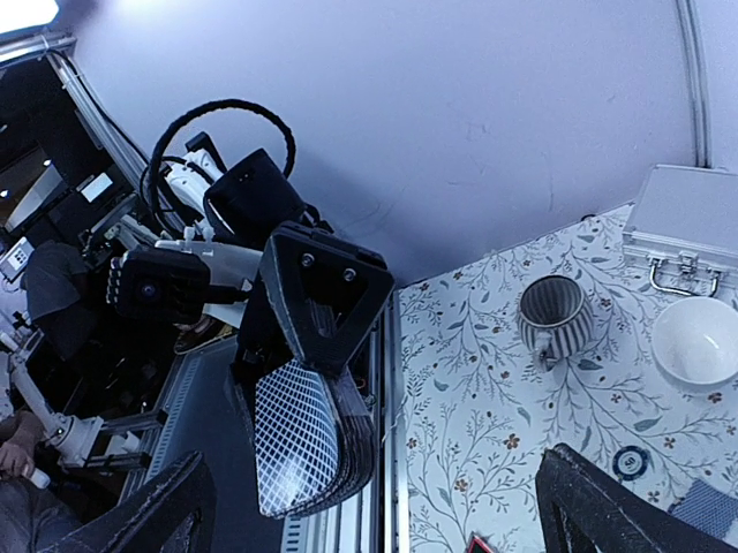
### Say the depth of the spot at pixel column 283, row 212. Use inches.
10.7

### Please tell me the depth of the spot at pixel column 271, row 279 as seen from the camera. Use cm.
16.9

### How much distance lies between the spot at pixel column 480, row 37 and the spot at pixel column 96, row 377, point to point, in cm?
304.2

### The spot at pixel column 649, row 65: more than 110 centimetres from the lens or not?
no

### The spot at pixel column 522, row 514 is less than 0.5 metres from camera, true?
yes

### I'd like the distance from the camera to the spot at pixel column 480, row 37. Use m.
0.516

